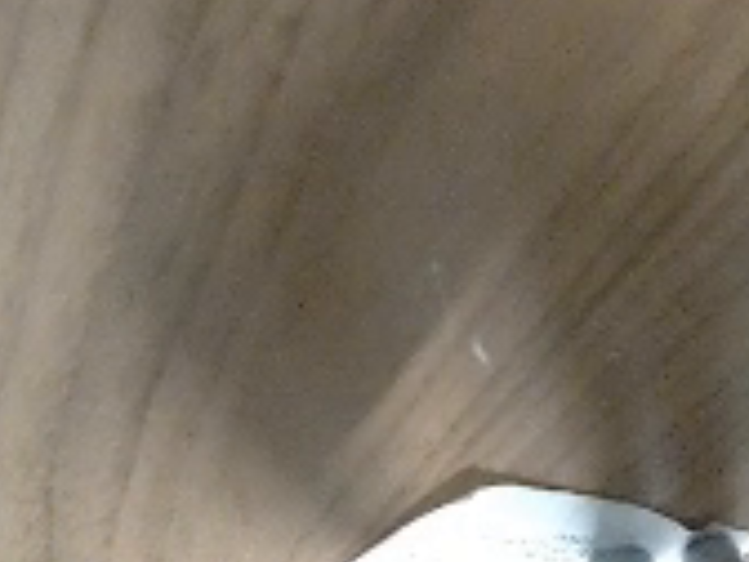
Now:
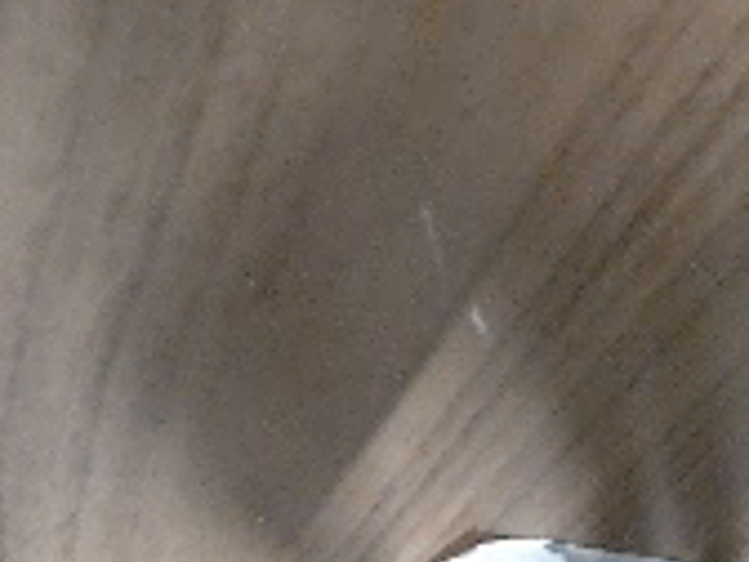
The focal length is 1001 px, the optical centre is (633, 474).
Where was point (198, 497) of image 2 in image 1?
[228, 497]
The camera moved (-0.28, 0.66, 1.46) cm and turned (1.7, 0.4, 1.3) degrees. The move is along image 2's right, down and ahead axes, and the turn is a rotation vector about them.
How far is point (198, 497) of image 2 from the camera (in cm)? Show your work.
In image 1: (228, 497)
Lens distortion: small
Without the rotation = (228, 497) rotated by (-1.7, -0.4, -1.3) degrees = (220, 536)
Disparity in y = 536 − 497 = 39 px
Pixels from centre = 536 − 474 = 62 px
Depth = (focal length × move down − pixels from centre × move ahead) / disparity = (1001 × 0.66 − 62 × 1.46) / 39 = (660.66 − 90.52) / 39 = 570.14 / 39 = 14.6 cm
